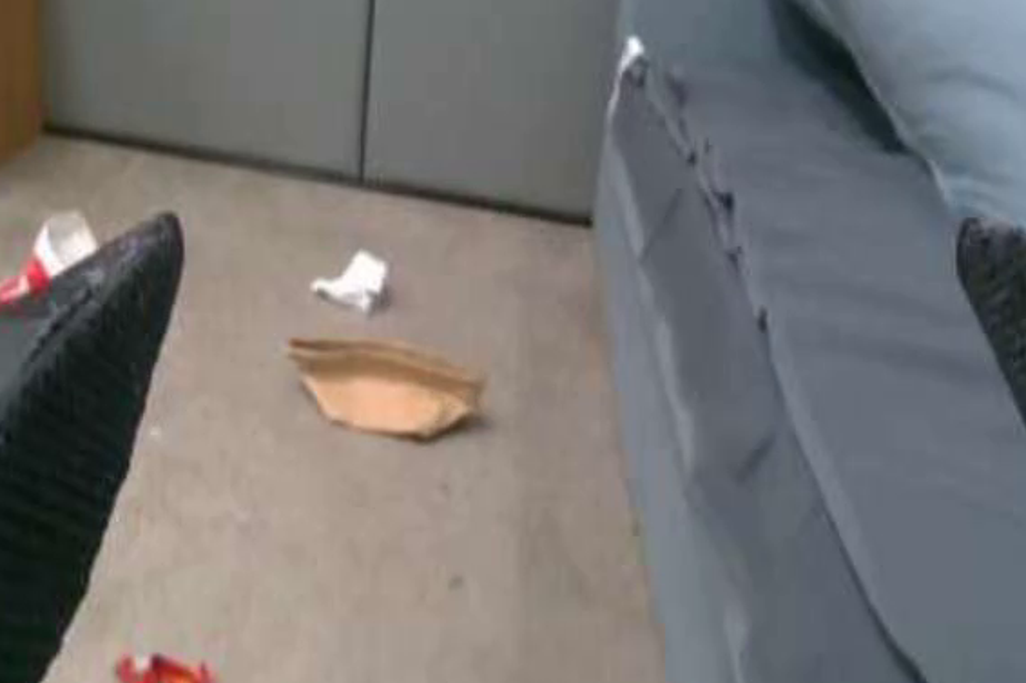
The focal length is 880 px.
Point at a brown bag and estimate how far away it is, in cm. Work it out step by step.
Location: (385, 388)
Opposite edges: (302, 376), (480, 401)
Span in the image = √((480 - 302)² + (401 - 376)²) = 180 px
True span ≈ 19.7 cm
Distance = focal length · true span / span in the image = 880 · 19.7 / 180 = 96.3 cm
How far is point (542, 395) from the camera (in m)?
1.024
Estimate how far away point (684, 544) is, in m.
0.614
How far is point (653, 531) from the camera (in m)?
0.714
